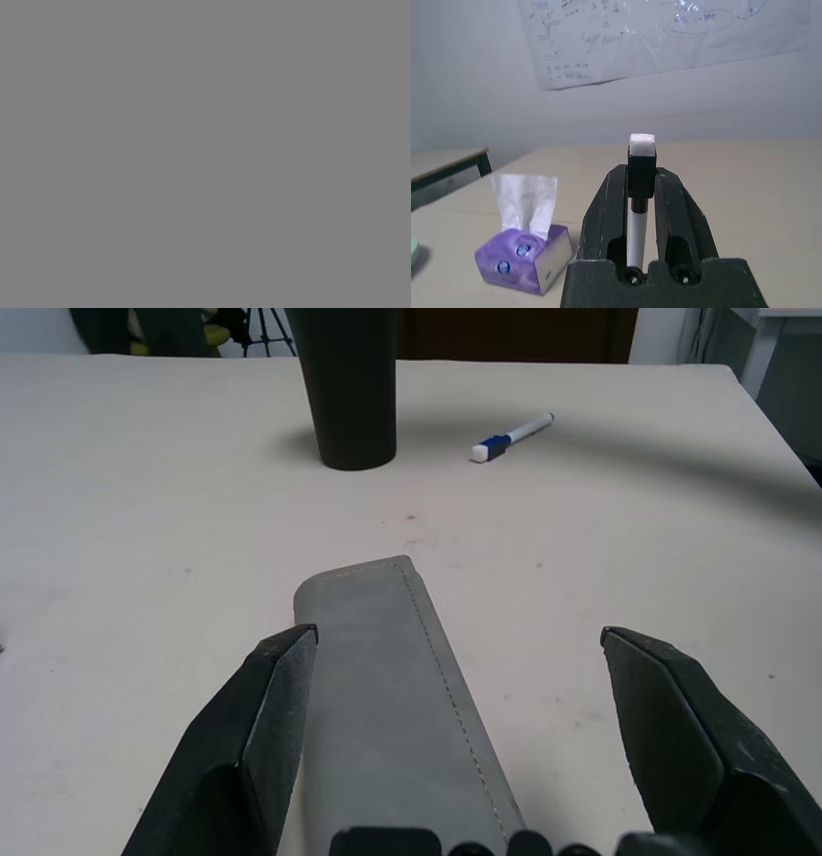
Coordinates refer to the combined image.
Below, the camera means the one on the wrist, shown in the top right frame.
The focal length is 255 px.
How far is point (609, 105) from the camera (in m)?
1.542
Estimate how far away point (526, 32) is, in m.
1.538
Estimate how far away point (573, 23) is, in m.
1.438
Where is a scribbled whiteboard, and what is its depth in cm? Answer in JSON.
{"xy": [667, 38], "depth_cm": 132.6}
